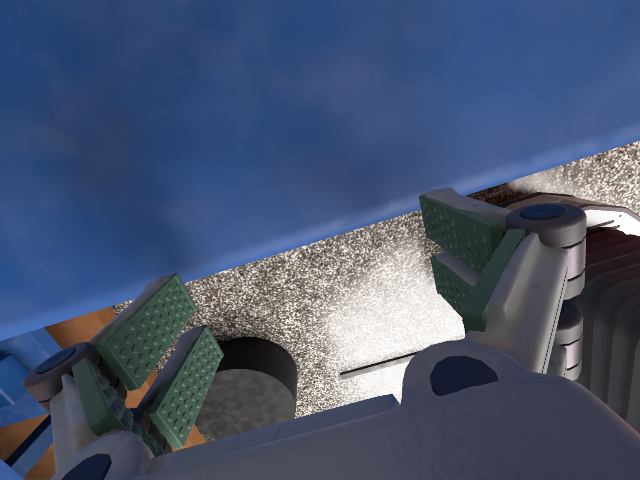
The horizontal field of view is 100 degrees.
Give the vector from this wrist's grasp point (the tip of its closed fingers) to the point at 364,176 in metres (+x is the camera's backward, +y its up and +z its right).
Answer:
(-0.005, 0.052, 0.026)

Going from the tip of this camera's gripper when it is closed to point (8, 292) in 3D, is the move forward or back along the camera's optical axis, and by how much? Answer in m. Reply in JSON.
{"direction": "forward", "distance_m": 0.019}

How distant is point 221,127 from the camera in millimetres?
123

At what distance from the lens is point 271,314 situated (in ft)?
3.811

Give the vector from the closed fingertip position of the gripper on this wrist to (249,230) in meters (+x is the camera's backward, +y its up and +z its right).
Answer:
(-0.013, 0.025, -0.033)

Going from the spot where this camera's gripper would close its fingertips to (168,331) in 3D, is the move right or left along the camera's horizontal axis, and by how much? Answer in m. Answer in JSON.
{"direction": "left", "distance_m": 0.056}

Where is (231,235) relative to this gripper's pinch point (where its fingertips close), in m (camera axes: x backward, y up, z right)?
(-0.013, 0.022, -0.043)

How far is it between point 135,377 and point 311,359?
50.37 inches

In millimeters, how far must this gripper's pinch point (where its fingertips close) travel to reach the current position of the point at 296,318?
1100

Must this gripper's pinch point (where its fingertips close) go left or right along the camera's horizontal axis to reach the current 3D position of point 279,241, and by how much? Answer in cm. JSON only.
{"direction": "left", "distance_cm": 1.8}

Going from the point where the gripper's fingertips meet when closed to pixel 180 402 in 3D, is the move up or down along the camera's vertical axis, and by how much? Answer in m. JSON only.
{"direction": "down", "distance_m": 0.041}

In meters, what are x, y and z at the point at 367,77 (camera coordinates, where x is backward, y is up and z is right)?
(-0.118, 0.071, 0.021)

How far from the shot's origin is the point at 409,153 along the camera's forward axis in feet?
0.426

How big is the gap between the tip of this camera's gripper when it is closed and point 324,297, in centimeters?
104.0

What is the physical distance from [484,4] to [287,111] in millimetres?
92

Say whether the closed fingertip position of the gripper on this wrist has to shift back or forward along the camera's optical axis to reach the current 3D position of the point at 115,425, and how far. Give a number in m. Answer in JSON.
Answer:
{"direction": "back", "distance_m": 0.074}

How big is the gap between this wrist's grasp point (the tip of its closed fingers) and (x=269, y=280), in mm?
1008

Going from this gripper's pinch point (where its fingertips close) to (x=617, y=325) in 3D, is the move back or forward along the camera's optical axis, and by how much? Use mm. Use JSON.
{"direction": "forward", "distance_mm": 443}

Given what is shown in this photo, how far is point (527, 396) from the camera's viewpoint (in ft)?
0.096

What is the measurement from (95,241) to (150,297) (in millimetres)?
65
